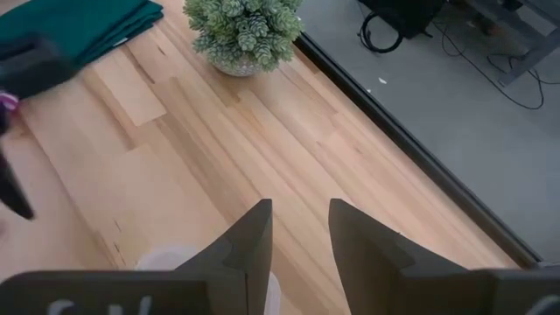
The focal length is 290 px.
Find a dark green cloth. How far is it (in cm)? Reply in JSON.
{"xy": [86, 25], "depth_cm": 38.4}
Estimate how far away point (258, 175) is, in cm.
35.5
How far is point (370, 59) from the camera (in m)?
1.931
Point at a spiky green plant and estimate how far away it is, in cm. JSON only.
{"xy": [249, 29], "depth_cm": 32.2}
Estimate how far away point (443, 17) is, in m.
2.451
